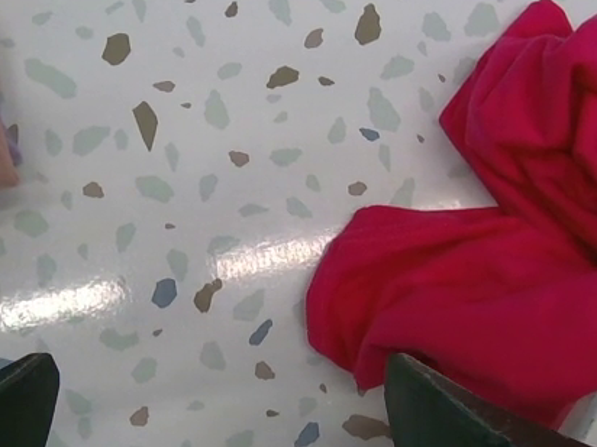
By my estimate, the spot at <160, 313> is twenty-eight centimetres from the camera.
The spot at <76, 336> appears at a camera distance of twenty-seven centimetres.
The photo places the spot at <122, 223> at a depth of twenty-nine centimetres.
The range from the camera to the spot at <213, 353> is twenty-eight centimetres.
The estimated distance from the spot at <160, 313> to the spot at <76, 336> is four centimetres.
